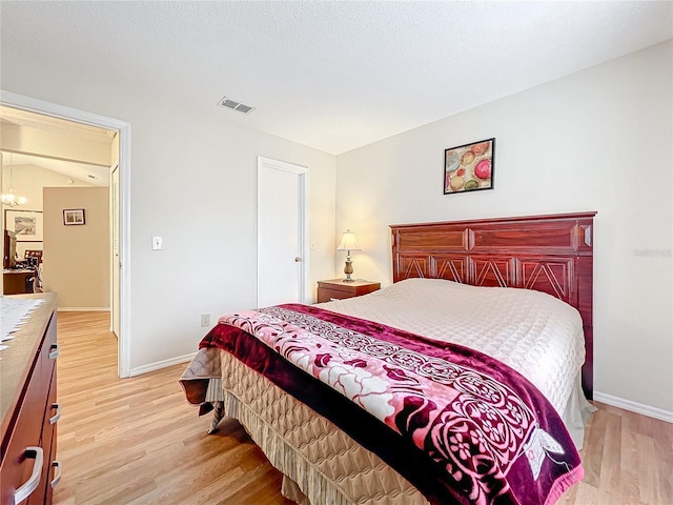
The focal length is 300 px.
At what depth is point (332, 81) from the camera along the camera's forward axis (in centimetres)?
233

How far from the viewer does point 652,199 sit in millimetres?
1917

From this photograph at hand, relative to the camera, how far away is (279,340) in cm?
135

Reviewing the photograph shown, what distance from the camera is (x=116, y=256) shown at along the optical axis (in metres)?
3.09

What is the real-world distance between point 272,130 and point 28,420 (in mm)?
3126

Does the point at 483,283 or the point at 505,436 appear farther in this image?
the point at 483,283

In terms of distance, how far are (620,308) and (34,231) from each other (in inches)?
390

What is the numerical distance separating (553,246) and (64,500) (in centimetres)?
307

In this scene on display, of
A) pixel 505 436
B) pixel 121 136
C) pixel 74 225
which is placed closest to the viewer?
pixel 505 436

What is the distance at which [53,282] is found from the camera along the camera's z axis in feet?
16.0

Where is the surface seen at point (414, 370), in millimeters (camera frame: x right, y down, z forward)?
(268, 405, 1034)

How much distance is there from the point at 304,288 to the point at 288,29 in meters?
2.68

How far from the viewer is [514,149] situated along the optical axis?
8.17 ft

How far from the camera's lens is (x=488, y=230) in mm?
2529

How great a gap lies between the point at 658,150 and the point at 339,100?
2.24 metres

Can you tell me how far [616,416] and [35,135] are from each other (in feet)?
18.8

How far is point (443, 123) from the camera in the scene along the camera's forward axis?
293 centimetres

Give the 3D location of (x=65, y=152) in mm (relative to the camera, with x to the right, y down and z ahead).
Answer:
(-3058, -1134, 3412)

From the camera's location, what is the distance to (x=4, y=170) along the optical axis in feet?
20.7

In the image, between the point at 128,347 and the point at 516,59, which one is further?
the point at 128,347

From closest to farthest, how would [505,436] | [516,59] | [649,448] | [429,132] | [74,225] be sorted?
[505,436] < [649,448] < [516,59] < [429,132] < [74,225]

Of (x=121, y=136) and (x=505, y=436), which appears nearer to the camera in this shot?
(x=505, y=436)

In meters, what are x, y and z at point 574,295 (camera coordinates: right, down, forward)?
(1.68, 0.30, 2.13)
